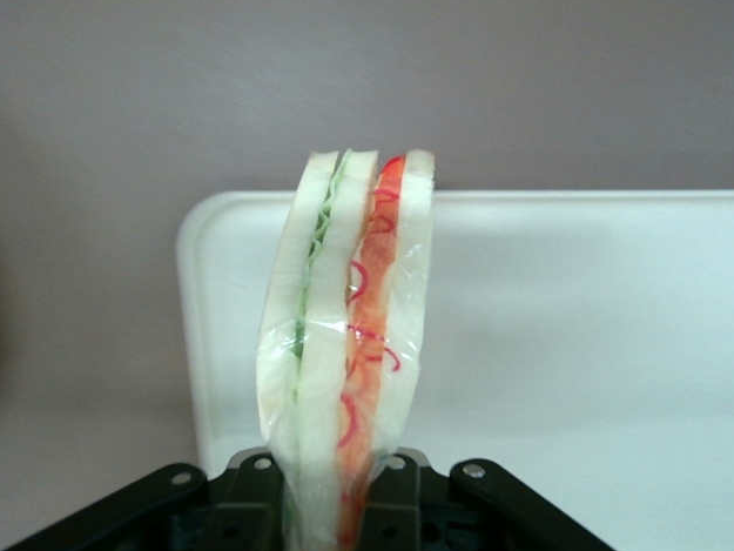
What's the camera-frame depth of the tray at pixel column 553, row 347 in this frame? 26.4 cm.
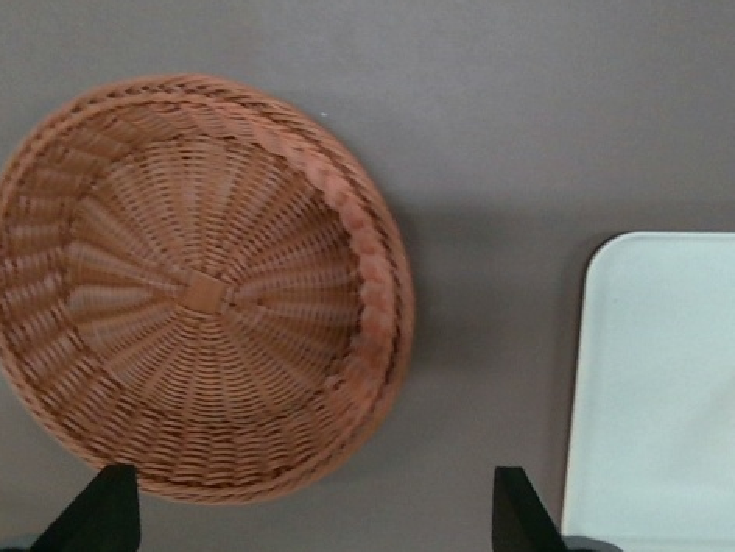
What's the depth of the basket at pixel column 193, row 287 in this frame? 43.5 cm.
